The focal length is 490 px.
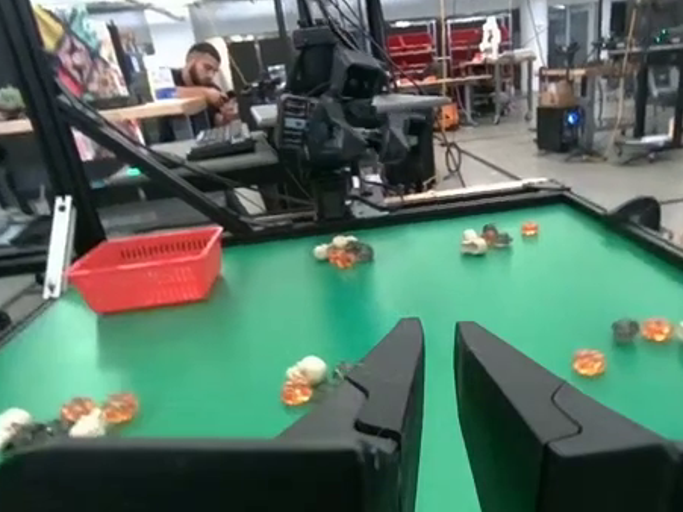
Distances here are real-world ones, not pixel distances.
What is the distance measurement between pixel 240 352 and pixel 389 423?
0.421m

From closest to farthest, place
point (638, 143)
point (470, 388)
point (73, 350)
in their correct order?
point (470, 388) < point (73, 350) < point (638, 143)

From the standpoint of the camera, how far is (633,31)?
344.0 centimetres

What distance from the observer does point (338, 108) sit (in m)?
0.534

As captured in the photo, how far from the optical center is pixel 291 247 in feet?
2.288

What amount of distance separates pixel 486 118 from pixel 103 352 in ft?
15.190

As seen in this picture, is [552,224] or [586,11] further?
[586,11]

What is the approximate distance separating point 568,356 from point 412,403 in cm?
35.4

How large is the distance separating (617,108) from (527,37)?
0.975 m

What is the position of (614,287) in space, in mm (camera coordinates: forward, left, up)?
(465, -274, -31)

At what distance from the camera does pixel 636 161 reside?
3.205 m

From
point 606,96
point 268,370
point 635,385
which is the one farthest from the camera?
point 606,96

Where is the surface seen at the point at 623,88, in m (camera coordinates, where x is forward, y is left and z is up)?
(3.544, -2.163, 1.290)

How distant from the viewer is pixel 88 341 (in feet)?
1.719

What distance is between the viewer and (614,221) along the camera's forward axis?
0.602 meters

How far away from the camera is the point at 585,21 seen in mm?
3894

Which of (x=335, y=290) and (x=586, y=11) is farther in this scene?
(x=586, y=11)

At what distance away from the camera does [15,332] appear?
1.857 feet

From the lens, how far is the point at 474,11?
4018mm

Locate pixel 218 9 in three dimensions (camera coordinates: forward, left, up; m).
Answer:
(3.470, 0.833, 1.693)

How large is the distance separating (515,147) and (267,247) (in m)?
3.602

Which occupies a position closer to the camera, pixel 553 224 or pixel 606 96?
pixel 553 224

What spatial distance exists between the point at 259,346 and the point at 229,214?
31.9cm
